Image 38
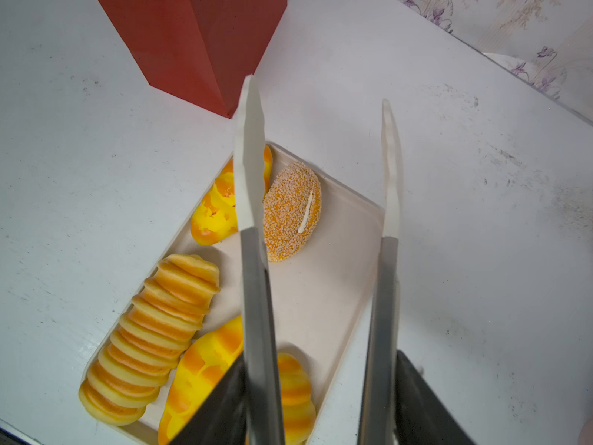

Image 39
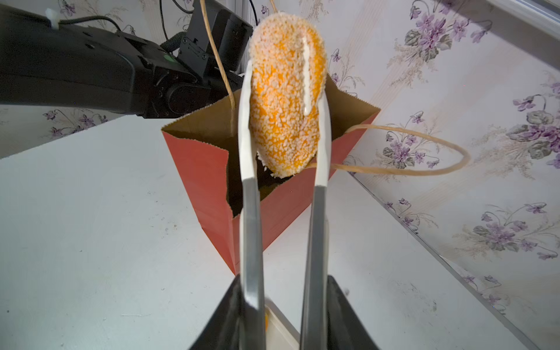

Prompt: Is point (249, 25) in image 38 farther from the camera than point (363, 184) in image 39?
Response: No.

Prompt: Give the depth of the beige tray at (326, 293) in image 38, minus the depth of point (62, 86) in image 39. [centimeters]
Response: 15.3 cm.

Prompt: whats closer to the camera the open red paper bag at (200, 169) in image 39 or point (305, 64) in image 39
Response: Point (305, 64) in image 39.

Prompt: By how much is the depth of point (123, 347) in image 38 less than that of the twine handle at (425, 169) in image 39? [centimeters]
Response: 21.1 cm.

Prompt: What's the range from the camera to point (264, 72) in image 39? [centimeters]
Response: 11.5 cm.

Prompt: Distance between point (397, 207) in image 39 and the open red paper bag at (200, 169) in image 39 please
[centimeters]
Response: 53.4 cm.

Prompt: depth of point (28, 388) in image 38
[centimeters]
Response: 25.9 cm.

